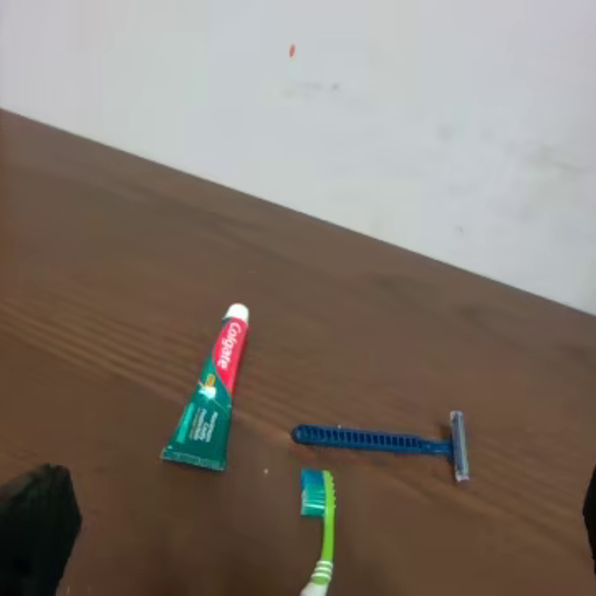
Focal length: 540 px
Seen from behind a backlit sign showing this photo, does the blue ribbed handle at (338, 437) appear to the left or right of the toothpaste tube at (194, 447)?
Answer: Left
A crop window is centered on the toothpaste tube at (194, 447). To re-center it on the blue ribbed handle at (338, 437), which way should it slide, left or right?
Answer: Right
